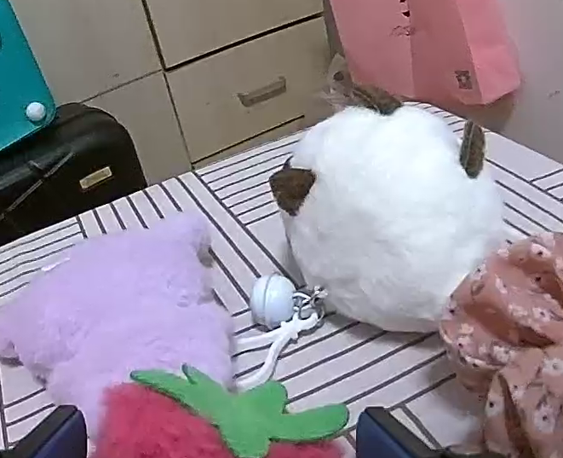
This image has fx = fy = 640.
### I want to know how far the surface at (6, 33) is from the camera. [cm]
76.4 centimetres

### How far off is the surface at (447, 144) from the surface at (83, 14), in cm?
91.4 centimetres

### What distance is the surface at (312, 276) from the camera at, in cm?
22.2 centimetres

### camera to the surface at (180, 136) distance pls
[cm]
115.1 centimetres

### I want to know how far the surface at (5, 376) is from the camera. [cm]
23.6 centimetres

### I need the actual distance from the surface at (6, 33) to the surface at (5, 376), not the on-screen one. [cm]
66.8 centimetres

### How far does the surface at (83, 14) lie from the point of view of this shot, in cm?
97.0 centimetres

